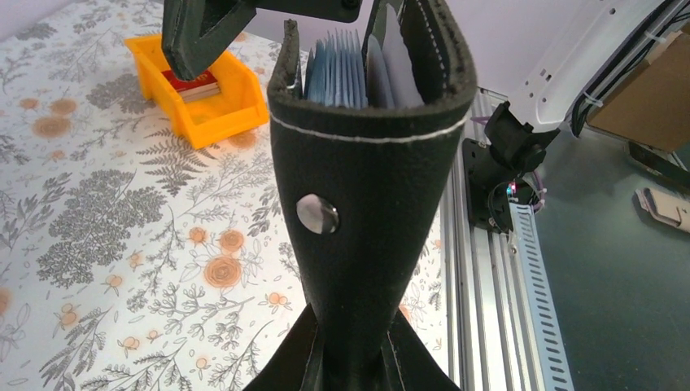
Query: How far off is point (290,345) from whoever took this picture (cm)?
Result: 6.8 centimetres
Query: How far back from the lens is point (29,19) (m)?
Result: 0.560 metres
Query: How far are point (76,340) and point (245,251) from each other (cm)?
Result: 17.4 centimetres
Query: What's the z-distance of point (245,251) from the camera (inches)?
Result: 16.4 inches
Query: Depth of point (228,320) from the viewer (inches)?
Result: 14.3 inches
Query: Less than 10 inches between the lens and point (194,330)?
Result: no
